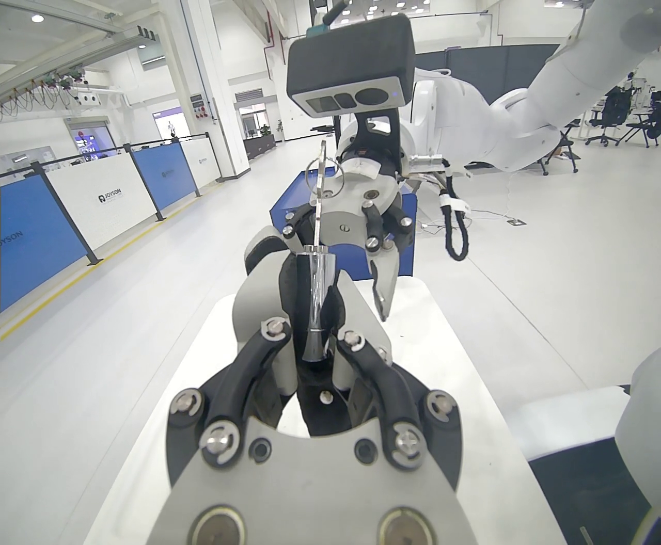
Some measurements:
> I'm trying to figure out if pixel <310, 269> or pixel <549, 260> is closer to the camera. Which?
Pixel <310, 269>
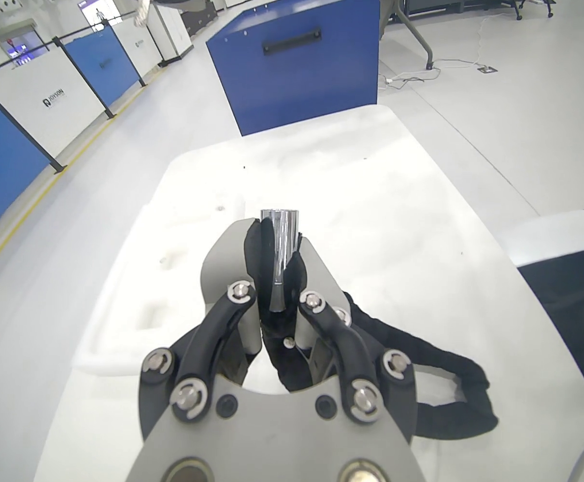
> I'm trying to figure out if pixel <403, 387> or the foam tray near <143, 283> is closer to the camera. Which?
Pixel <403, 387>
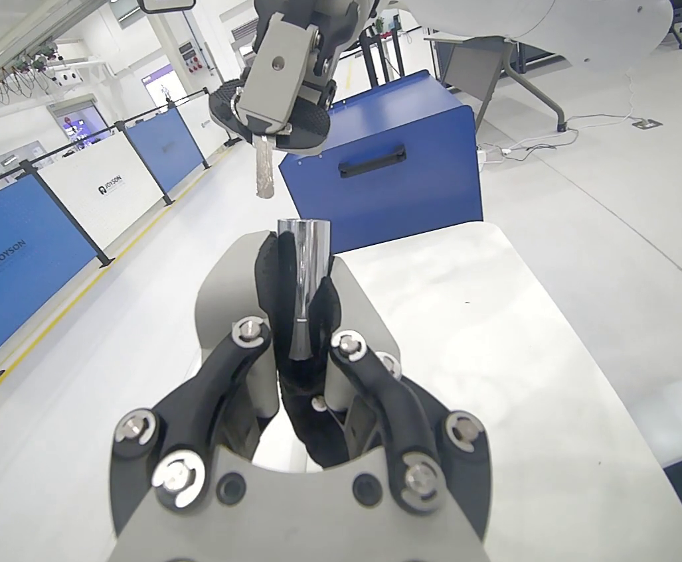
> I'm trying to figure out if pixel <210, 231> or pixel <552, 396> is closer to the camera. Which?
Pixel <552, 396>
